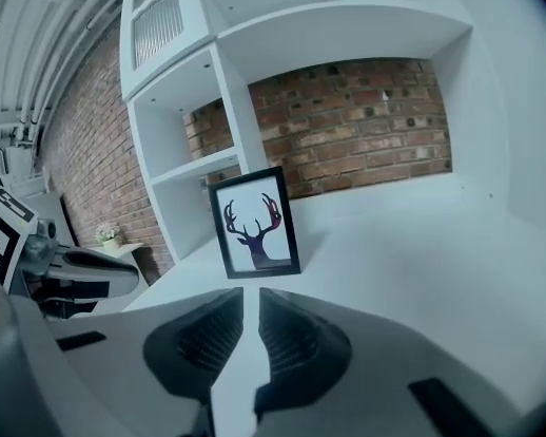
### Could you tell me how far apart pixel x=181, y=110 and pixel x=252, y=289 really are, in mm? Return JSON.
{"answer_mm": 597}

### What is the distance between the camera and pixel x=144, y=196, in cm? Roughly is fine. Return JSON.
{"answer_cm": 72}

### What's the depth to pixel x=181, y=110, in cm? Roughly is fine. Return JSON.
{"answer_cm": 43}

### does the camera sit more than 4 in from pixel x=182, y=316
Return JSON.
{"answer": false}

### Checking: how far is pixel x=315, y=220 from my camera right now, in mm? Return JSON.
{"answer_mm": 530}

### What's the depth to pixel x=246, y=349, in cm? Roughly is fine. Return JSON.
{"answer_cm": 17}

